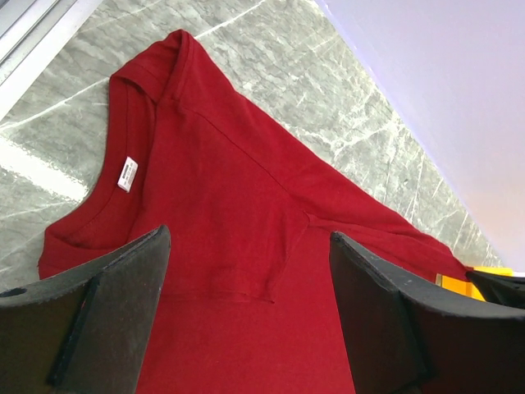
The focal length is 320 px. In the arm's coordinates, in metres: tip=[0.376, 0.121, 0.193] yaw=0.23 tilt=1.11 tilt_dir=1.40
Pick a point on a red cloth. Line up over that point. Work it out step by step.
Red cloth: pixel (248, 203)
Where the gripper would land: (135, 230)
Gap right in the picture ≈ 0.121 m
Gap up in the picture ≈ 0.031 m
Picture right, in the arm's axes = (cos(yaw), sin(yaw)) = (cos(0.23), sin(0.23)) = (0.974, 0.228)
Picture up, in the arm's axes = (-sin(yaw), cos(yaw)) = (-0.228, 0.974)
Move = gap right * picture right + gap up * picture up = 0.121 * (0.974, 0.228) + 0.031 * (-0.228, 0.974) = (0.111, 0.058) m
Goal = tip + move = (0.376, 0.121) + (0.111, 0.058) = (0.487, 0.179) m
Length of the move = sqrt(0.111^2 + 0.058^2) = 0.125 m
Lined up before moving (within 0.02 m)? 0.125 >= 0.02, so no
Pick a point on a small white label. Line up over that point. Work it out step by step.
Small white label: pixel (126, 178)
Where the gripper would land: (135, 230)
Gap right in the picture ≈ -0.012 m
Gap up in the picture ≈ 0.045 m
Picture right, in the arm's axes = (cos(yaw), sin(yaw)) = (cos(0.23), sin(0.23)) = (0.974, 0.228)
Picture up, in the arm's axes = (-sin(yaw), cos(yaw)) = (-0.228, 0.974)
Move = gap right * picture right + gap up * picture up = -0.012 * (0.974, 0.228) + 0.045 * (-0.228, 0.974) = (-0.022, 0.041) m
Goal = tip + move = (0.376, 0.121) + (-0.022, 0.041) = (0.354, 0.162) m
Length of the move = sqrt((-0.022)^2 + 0.041^2) = 0.047 m
Lined up before moving (within 0.02 m)? 0.047 >= 0.02, so no
